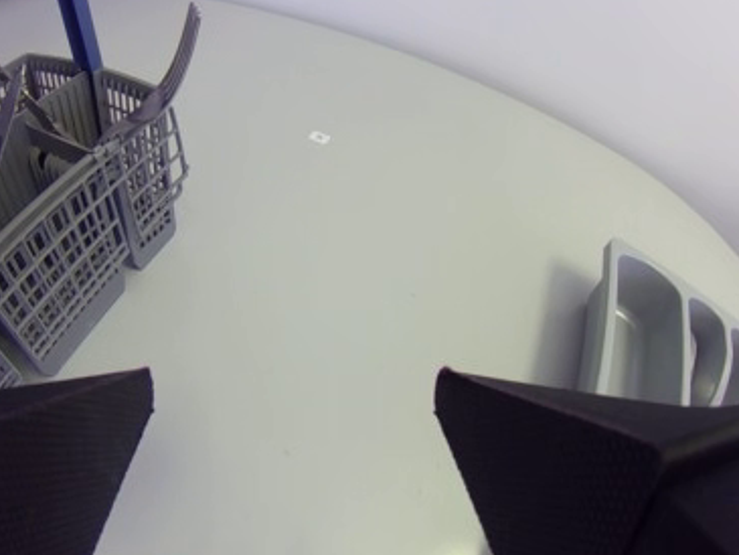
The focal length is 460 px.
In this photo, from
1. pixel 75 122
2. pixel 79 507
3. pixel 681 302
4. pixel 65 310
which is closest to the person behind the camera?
pixel 79 507

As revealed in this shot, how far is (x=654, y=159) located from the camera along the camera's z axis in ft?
1.872

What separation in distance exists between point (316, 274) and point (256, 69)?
301 mm

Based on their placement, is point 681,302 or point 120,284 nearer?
point 120,284

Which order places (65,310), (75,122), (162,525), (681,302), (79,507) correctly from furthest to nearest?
(681,302) → (75,122) → (65,310) → (162,525) → (79,507)

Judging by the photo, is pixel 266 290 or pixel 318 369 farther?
pixel 266 290

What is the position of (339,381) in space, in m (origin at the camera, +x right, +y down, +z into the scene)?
(-0.018, 0.065, 0.282)

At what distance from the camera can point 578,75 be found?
53.9cm

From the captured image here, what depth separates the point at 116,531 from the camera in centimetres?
19.2

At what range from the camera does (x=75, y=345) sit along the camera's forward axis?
0.246 meters

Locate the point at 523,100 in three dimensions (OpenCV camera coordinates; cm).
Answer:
(22.5, -24.6, 59.6)

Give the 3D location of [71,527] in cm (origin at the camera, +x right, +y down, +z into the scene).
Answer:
(-4.7, 4.3, 5.6)

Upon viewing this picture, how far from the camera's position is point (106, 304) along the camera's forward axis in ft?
0.868

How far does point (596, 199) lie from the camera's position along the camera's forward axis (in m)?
0.481

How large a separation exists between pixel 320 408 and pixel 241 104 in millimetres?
323

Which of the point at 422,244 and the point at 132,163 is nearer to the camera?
the point at 132,163

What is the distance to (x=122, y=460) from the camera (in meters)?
0.078

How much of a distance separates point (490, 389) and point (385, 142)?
1.289 feet

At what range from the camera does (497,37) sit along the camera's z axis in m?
0.546

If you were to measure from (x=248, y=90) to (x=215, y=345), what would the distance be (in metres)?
0.305

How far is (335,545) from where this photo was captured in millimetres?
221

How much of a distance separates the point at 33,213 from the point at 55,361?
104 millimetres

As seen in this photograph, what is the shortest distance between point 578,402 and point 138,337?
0.267m
